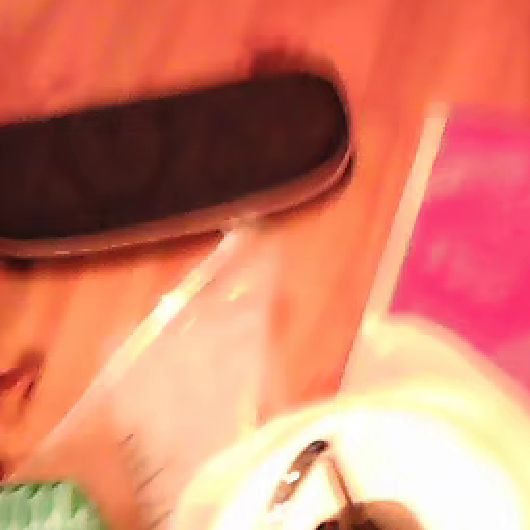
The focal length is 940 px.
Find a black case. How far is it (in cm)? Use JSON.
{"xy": [204, 159], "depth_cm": 54.1}
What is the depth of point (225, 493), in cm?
49.3
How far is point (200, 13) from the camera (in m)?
0.65
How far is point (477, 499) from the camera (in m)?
0.47
